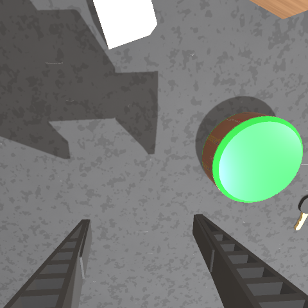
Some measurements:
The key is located 8.7 inches from the end effector's fingertips.
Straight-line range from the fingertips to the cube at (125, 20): 5.7 inches.
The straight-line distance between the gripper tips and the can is 4.6 inches.
